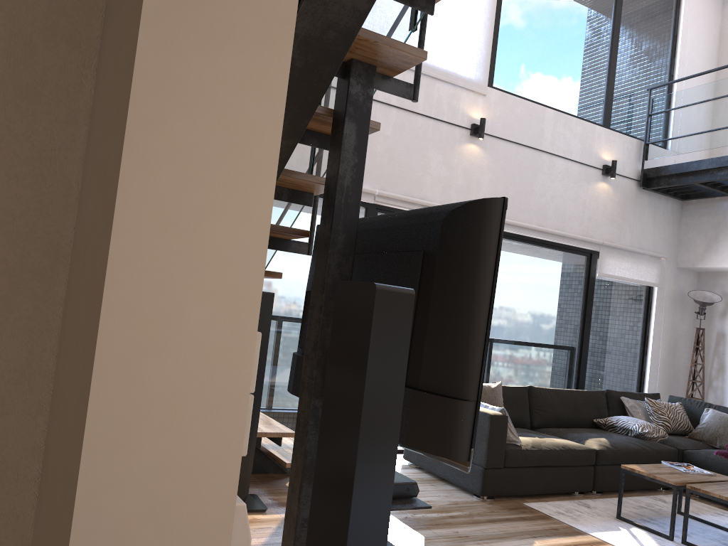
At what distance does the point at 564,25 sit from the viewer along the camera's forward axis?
20.4 ft

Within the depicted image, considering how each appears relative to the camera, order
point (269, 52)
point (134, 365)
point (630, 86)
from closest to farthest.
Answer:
point (134, 365) < point (269, 52) < point (630, 86)

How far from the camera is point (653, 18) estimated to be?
6.86 meters

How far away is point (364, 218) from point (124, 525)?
1880 millimetres

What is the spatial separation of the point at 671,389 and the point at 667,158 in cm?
256

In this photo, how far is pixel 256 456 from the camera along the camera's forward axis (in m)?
4.21

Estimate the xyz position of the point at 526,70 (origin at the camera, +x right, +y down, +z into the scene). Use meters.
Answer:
(1.54, -2.02, 5.99)

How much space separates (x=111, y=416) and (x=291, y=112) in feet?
5.08

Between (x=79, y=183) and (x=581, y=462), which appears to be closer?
(x=79, y=183)

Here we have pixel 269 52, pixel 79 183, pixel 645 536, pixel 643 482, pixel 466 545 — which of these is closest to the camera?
pixel 269 52

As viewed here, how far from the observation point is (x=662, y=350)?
6.91 m

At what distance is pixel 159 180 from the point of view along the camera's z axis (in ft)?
1.65

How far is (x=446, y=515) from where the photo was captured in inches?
149

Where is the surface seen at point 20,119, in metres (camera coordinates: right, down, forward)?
(-0.44, -0.21, 0.80)

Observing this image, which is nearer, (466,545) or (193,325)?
(193,325)

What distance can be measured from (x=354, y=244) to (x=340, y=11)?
0.77 m

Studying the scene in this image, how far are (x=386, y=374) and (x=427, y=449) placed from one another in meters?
0.76

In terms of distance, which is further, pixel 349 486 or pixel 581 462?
pixel 581 462

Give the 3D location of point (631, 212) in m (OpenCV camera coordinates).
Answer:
(2.82, -0.74, 6.63)

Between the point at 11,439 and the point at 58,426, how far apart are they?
0.18 metres

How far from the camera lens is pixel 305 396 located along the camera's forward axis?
212 centimetres

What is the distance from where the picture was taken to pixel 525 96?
5.99 meters

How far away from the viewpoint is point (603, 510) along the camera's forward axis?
4274 mm
